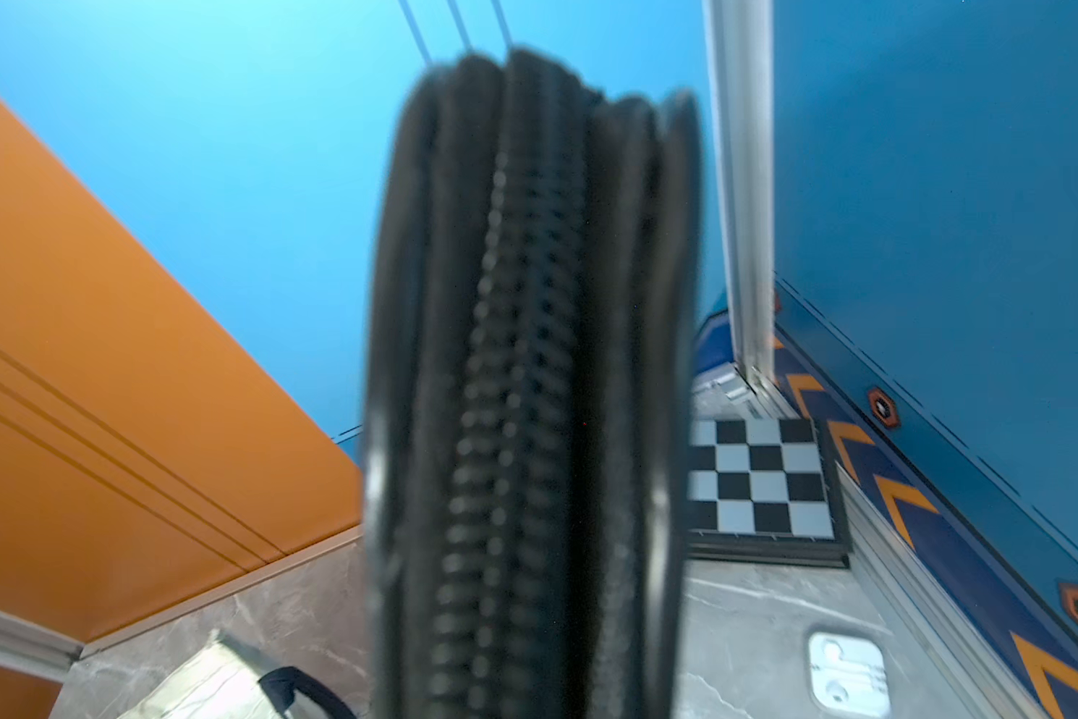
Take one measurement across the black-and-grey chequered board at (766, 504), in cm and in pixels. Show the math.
Actual span ~ 15.2 cm
Edges: (766, 419), (767, 555)
Span in pixels = sqrt((767 - 766)**2 + (555 - 419)**2) = 136 px
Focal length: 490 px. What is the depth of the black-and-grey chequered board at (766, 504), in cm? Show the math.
Distance = focal length * actual span / span in pixels = 490 * 15.2 / 136 = 54.8 cm
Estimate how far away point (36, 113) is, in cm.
39.7
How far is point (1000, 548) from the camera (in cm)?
39.9
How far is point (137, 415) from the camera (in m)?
0.59
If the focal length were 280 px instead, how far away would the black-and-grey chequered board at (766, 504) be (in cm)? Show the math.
Distance = focal length * actual span / span in pixels = 280 * 15.2 / 136 = 31.3 cm
